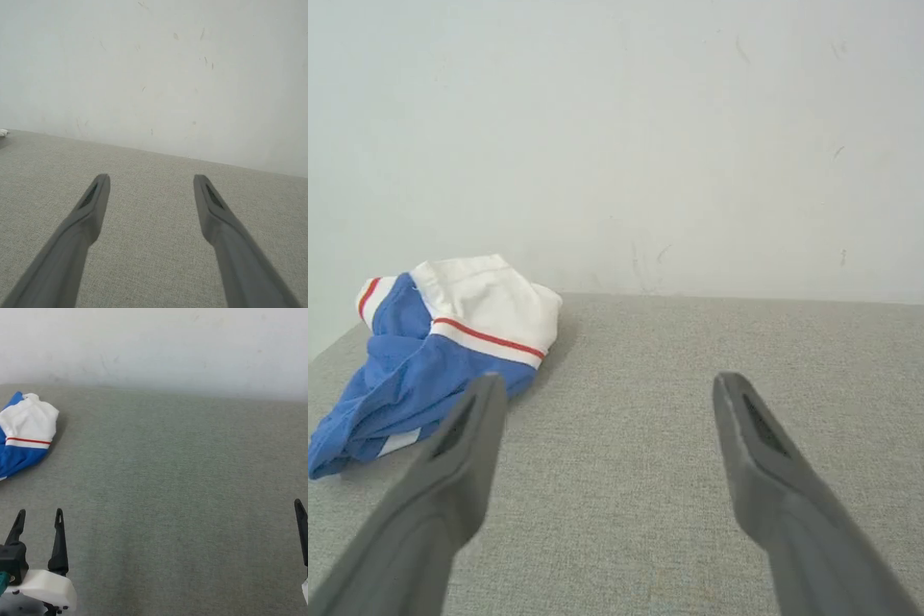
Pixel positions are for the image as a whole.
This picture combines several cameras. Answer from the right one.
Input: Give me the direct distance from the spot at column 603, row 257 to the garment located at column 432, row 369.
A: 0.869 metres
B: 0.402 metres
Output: B: 0.402 metres
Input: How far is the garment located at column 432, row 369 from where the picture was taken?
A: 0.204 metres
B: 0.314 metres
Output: B: 0.314 metres
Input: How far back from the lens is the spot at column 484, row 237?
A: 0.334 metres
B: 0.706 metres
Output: B: 0.706 metres
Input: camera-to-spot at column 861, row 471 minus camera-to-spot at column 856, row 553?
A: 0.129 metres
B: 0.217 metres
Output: B: 0.217 metres
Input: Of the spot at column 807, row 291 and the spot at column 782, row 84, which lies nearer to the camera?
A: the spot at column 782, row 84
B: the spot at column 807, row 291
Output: A: the spot at column 782, row 84
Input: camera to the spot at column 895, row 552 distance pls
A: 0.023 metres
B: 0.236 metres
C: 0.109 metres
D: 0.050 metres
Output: B: 0.236 metres
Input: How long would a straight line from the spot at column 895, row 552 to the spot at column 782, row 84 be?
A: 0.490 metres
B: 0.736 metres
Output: A: 0.490 metres
